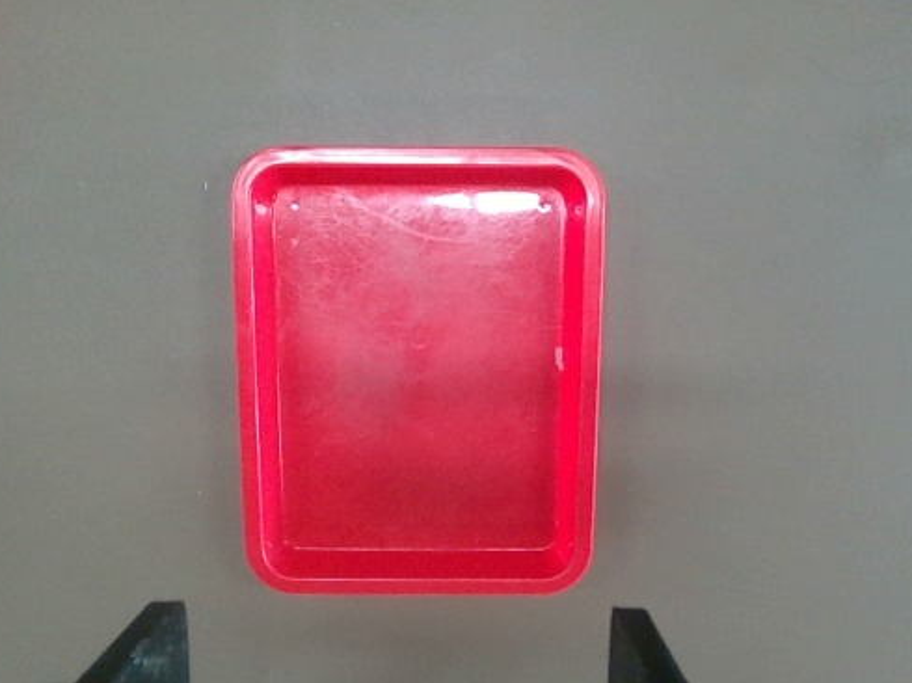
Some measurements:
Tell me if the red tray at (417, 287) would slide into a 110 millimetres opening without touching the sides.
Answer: no
